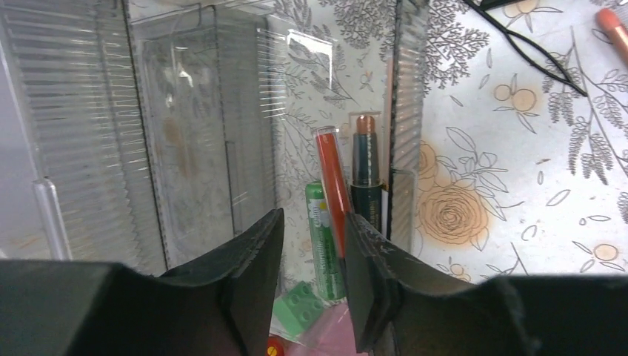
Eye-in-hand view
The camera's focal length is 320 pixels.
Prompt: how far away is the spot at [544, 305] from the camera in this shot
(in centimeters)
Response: 3.1 centimeters

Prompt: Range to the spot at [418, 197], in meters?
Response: 0.211 meters

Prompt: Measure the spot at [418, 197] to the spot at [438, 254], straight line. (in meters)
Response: 0.041 meters

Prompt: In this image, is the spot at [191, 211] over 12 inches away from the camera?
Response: no

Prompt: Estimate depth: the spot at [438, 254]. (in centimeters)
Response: 21.3 centimeters

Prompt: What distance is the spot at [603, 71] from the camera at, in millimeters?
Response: 147 millimeters

